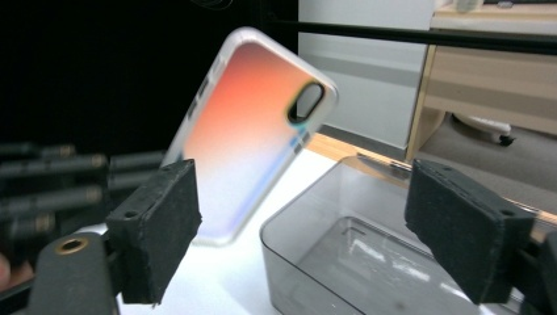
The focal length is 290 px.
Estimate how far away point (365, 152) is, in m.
0.553
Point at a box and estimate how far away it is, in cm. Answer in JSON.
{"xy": [351, 265], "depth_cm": 32.6}
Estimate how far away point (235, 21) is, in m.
1.359
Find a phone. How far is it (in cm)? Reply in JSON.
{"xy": [266, 100], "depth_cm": 15.6}
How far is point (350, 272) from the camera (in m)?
0.319
